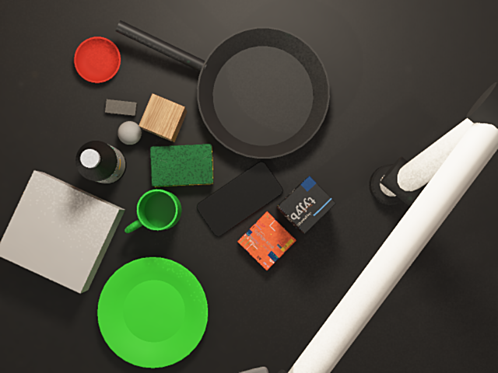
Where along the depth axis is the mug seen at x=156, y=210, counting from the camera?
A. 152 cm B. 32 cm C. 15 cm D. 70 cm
A
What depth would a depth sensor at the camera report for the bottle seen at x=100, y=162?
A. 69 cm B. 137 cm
B
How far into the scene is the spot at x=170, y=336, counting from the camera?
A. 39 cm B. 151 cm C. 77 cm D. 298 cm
B
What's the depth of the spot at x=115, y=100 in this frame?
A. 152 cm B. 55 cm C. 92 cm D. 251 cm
A
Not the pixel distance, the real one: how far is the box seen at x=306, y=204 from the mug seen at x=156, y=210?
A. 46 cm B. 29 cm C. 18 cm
B
